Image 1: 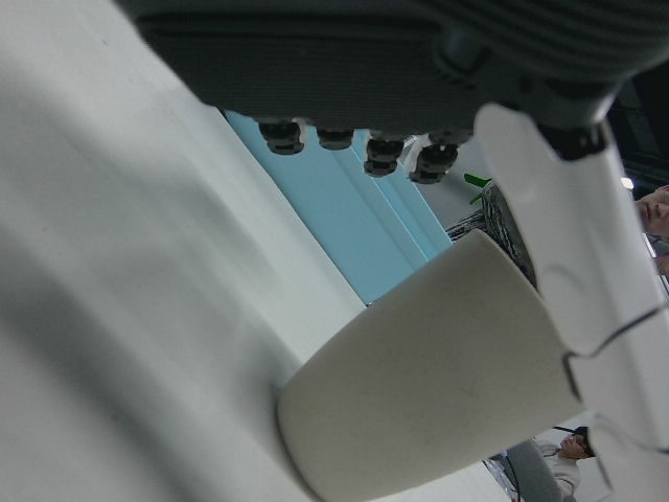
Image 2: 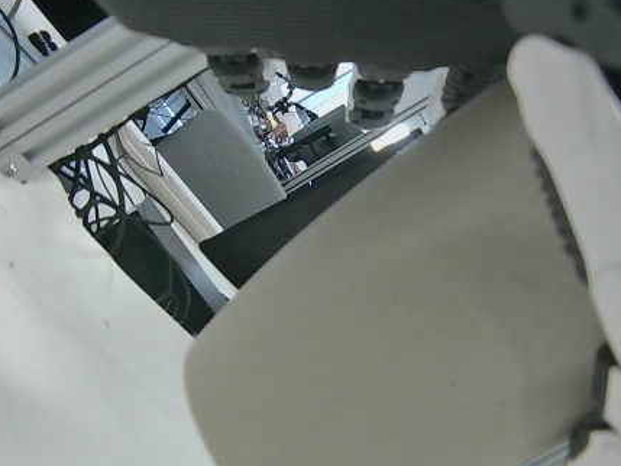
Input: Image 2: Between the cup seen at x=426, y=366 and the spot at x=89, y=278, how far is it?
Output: About 49.4 cm
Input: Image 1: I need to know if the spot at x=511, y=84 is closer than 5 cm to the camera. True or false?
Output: False
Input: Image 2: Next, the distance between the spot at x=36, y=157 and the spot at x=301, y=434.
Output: About 45.6 cm
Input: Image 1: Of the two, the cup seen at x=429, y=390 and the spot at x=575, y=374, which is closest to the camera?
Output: The spot at x=575, y=374
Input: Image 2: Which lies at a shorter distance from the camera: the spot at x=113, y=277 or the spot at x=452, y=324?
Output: The spot at x=452, y=324
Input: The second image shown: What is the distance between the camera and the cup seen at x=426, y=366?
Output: About 11.4 cm
